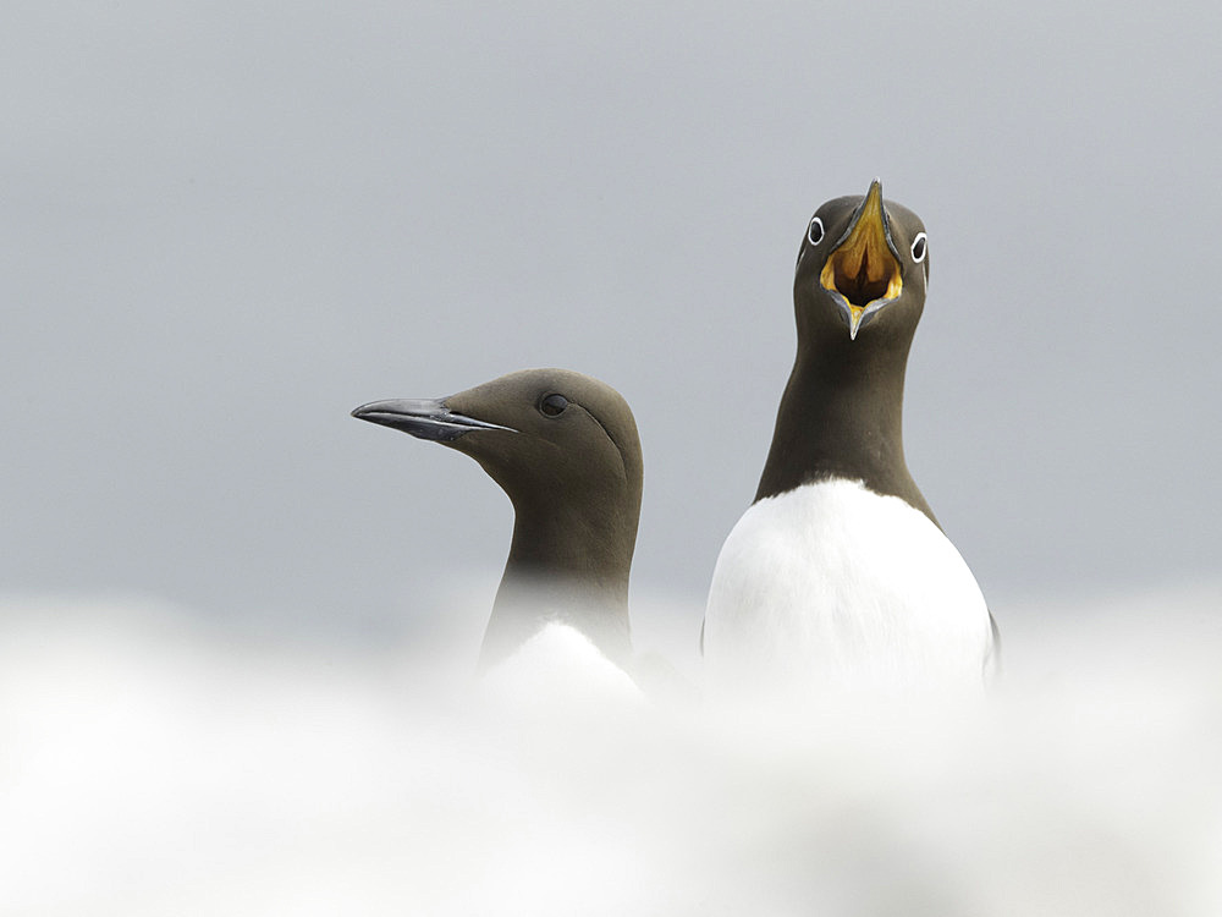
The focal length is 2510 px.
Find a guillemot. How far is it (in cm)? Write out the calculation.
Pixel: (848, 492)
Endpoints: (837, 686), (878, 180)
Size in the image = √((878 − 837)² + (686 − 180)²) = 508 px
Physical size ≈ 20.0 cm
Depth = focal length × physical size / size in the image = 2510 × 20.0 / 508 = 98.8 cm
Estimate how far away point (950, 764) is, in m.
0.711
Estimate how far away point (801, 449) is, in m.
1.006
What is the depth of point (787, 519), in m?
0.991
